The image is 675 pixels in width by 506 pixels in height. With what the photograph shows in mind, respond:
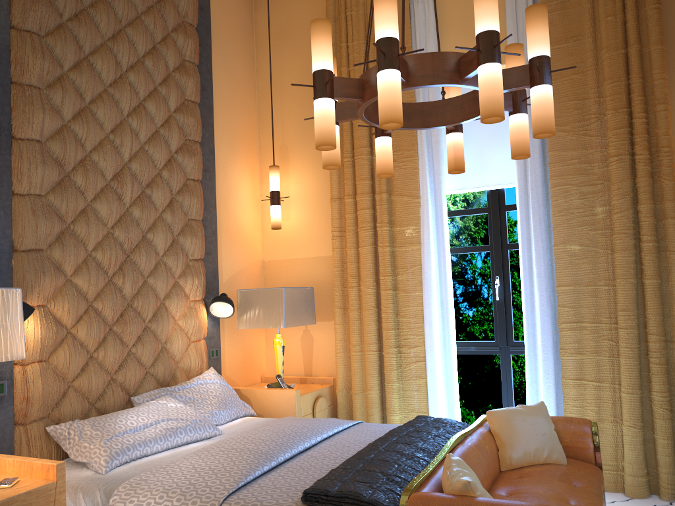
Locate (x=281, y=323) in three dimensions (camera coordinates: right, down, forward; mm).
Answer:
(-410, 426, 4248)

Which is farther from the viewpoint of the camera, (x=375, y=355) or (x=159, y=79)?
(x=375, y=355)

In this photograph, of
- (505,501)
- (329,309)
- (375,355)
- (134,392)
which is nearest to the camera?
(505,501)

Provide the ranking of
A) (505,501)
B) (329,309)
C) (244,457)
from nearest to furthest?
(505,501) < (244,457) < (329,309)

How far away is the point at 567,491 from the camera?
106 inches

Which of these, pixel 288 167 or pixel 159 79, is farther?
pixel 288 167

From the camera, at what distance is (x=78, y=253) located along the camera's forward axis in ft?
10.8

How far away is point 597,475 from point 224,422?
2.21 m

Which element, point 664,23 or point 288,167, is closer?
point 664,23

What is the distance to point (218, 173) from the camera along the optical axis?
184 inches

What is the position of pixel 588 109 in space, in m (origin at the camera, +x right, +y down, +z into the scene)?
(1.68, -1.05, 3.91)

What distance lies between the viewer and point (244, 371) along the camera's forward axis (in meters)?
4.82

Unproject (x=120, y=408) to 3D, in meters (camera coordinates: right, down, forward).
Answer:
(-1.30, 0.86, 3.49)

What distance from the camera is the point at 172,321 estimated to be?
3.94 metres

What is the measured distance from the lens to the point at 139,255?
146 inches

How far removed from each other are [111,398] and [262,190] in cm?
237

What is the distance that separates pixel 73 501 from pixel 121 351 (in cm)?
102

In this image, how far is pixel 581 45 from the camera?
394 centimetres

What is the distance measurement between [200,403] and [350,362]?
1.30 meters

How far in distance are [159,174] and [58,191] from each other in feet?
2.78

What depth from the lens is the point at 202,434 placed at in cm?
334

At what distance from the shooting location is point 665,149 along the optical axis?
3.66 meters

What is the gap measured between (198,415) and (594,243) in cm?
276
